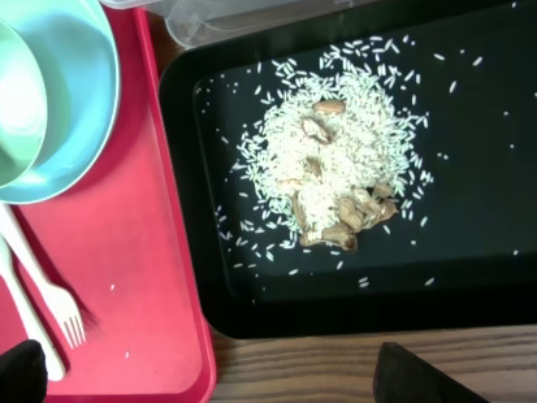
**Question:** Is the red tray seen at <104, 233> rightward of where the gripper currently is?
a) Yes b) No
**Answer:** b

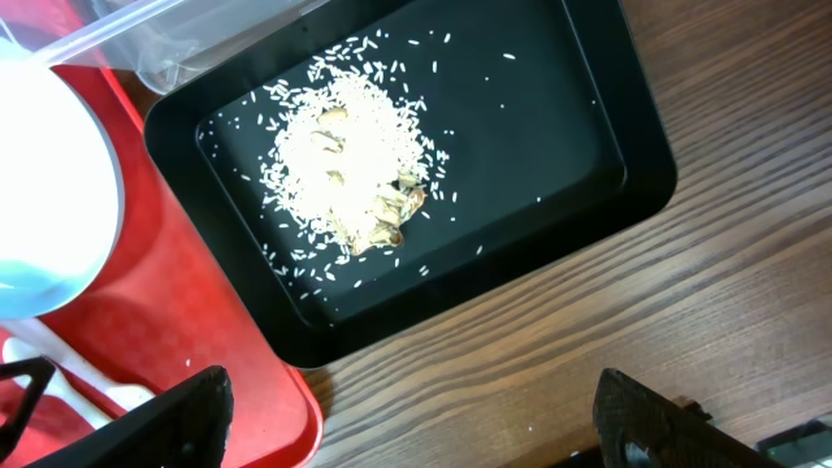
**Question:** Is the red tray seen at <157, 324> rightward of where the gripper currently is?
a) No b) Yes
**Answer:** a

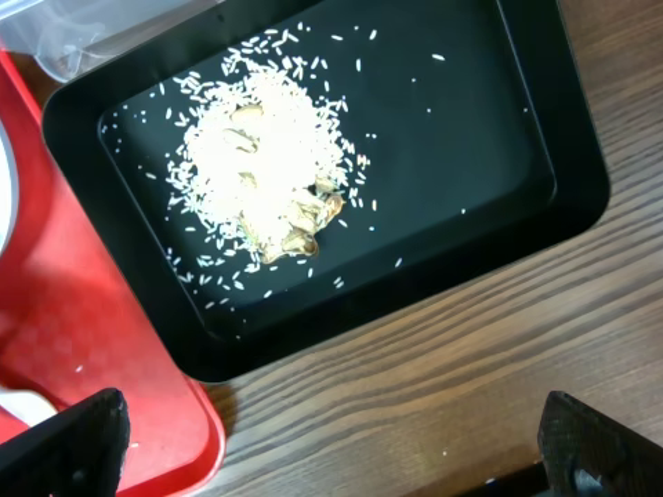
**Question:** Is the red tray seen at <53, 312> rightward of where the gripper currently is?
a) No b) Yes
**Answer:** a

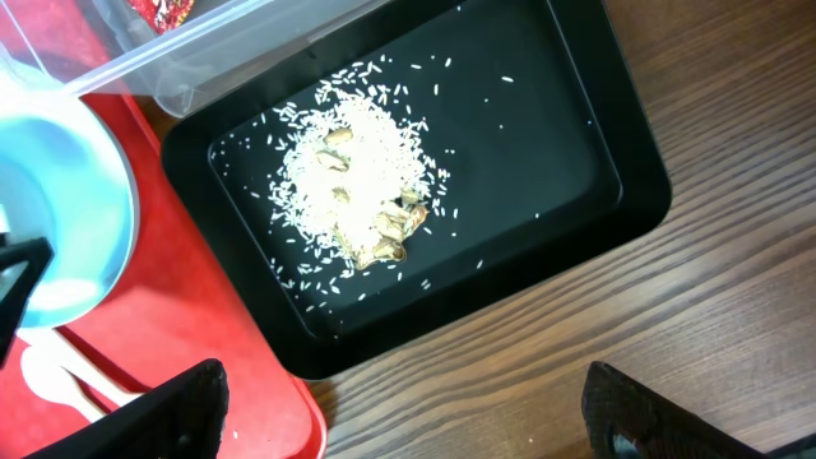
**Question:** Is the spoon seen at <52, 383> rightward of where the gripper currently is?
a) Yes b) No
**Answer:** b

